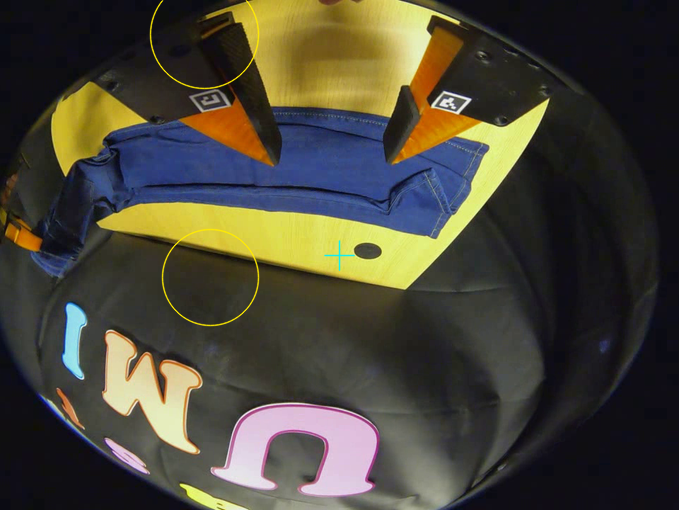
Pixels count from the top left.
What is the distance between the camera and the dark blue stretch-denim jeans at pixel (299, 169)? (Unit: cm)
30.5 cm

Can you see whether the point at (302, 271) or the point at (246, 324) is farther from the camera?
the point at (302, 271)

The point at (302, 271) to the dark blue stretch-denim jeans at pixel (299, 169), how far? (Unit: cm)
31.0 cm

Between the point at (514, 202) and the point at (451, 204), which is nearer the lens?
the point at (451, 204)

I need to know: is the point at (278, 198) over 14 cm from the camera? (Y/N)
Y

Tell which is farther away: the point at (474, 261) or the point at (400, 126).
the point at (474, 261)

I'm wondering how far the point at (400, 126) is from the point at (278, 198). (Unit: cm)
27.5 cm

